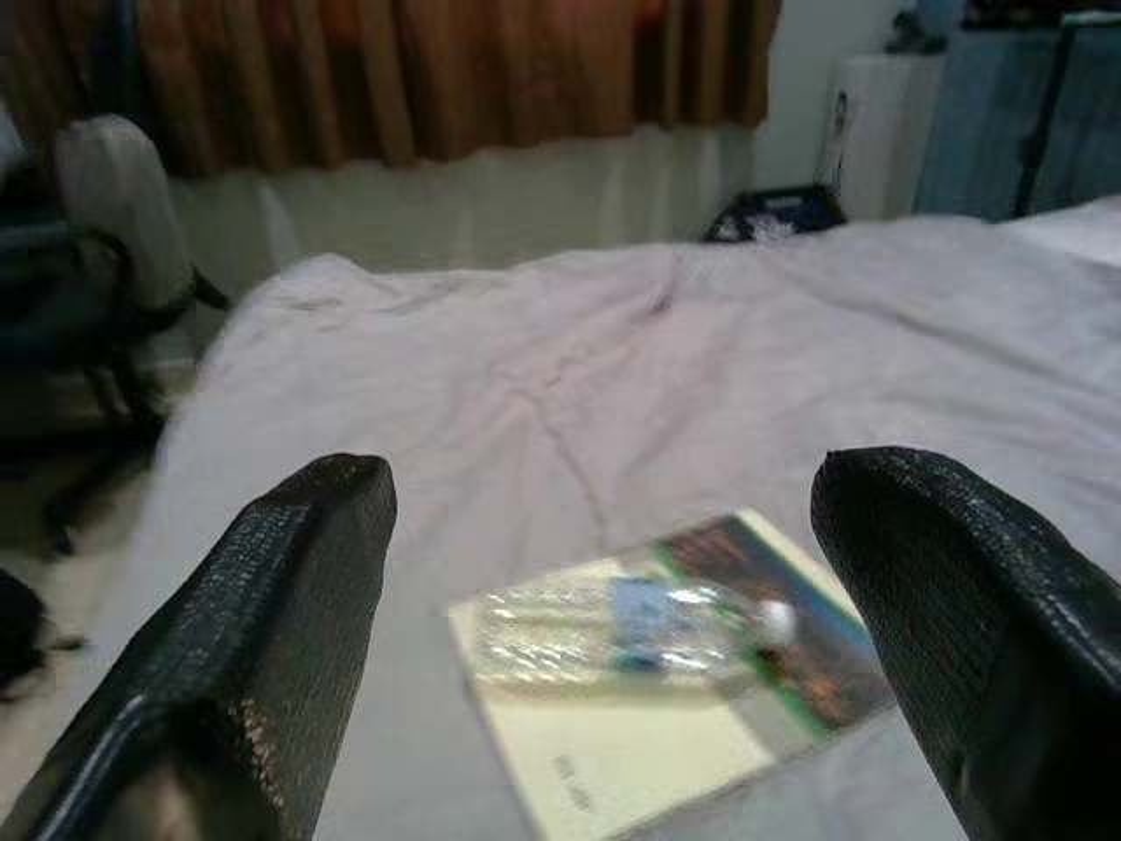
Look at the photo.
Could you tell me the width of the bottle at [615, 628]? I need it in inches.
2.6

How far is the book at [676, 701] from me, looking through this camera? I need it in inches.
18.0

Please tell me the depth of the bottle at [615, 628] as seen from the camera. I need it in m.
0.487

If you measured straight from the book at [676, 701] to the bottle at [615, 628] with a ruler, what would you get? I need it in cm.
6.2

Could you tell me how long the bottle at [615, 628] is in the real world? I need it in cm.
21.8

